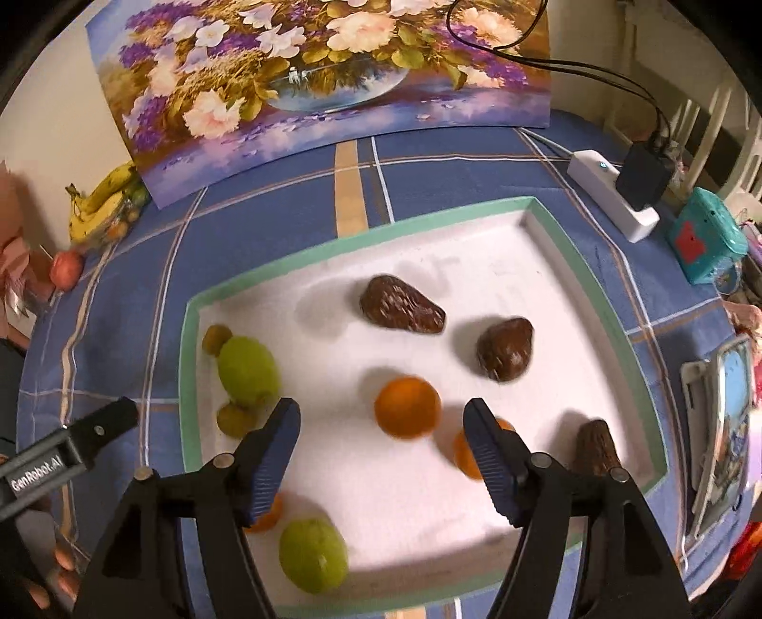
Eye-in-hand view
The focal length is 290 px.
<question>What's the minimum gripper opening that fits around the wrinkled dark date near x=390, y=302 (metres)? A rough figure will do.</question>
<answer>Best guess: 0.03 metres.</answer>
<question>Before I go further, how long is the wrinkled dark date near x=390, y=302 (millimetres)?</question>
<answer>around 52 millimetres</answer>
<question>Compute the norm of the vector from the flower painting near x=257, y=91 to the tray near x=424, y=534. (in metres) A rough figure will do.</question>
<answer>About 0.43 metres, straight-line.</answer>
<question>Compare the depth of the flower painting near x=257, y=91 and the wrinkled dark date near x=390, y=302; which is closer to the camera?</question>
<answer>Pretty sure it's the wrinkled dark date.</answer>
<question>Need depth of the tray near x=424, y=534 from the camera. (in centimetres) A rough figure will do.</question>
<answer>That's 13 centimetres.</answer>
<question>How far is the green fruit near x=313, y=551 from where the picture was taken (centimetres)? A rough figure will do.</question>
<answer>It's 11 centimetres away.</answer>
